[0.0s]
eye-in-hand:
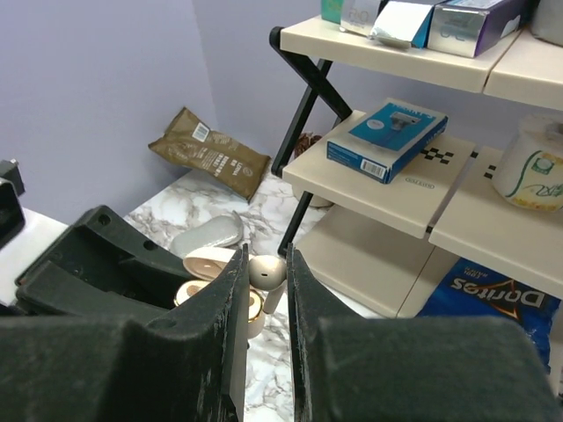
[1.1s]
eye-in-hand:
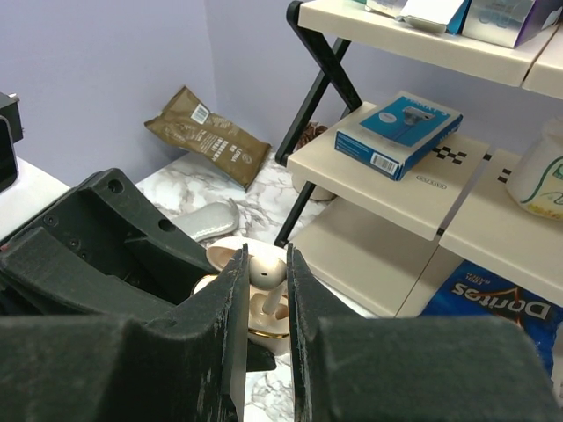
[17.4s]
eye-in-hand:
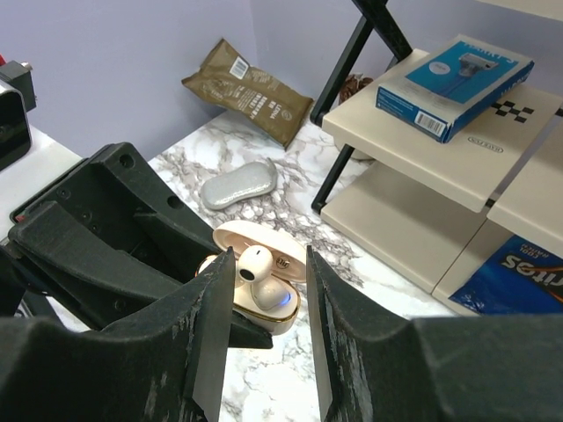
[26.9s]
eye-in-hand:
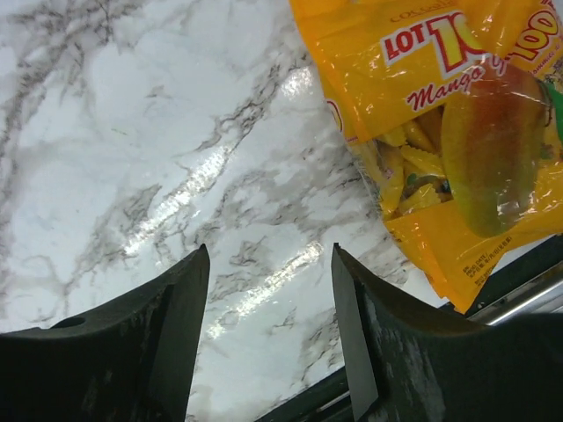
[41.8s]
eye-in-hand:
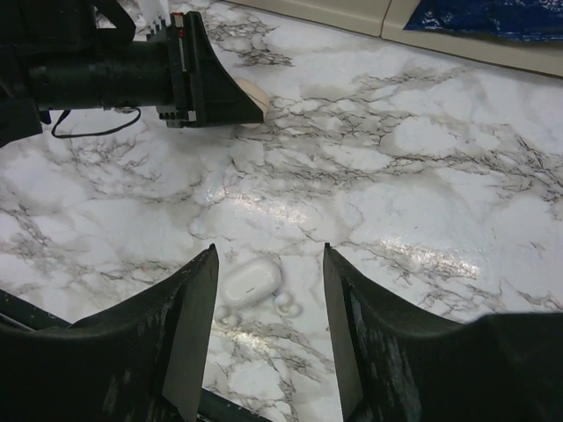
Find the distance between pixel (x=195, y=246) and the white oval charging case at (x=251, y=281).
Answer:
Around 8 centimeters
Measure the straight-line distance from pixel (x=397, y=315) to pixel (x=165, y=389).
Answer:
Around 6 centimeters
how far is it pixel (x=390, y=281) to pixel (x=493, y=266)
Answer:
Around 10 centimeters
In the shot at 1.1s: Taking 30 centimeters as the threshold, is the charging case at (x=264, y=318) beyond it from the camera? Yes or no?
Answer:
No
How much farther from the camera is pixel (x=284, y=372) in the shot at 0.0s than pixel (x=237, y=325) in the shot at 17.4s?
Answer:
38 centimeters
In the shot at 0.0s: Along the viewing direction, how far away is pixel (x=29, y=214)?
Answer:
Around 21 centimeters
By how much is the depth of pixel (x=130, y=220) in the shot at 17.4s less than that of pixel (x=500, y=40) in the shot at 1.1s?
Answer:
11 centimeters
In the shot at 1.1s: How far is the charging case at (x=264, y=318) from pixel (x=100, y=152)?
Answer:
Around 74 centimeters
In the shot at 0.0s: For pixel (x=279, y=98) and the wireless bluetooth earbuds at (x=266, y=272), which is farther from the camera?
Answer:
Pixel (x=279, y=98)
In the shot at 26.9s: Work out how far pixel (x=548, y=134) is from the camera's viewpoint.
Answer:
Around 15 centimeters
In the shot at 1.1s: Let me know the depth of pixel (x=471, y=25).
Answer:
Around 30 centimeters
